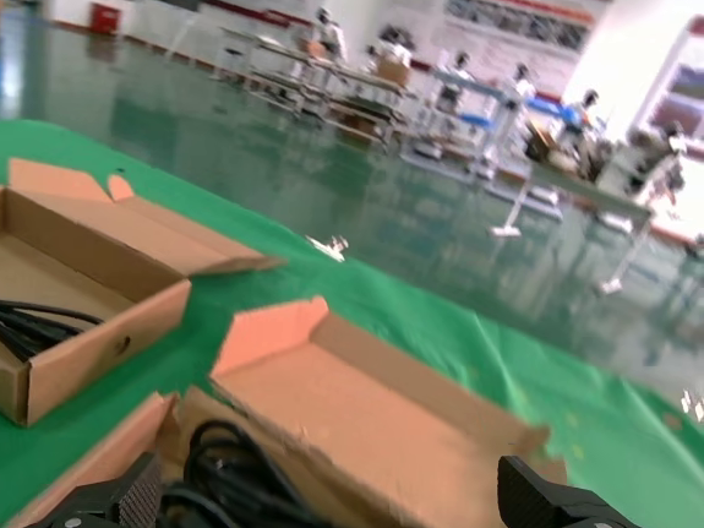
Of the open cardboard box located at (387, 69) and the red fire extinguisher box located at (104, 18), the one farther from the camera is the red fire extinguisher box.
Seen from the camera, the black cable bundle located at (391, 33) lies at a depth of 439.2 centimeters.
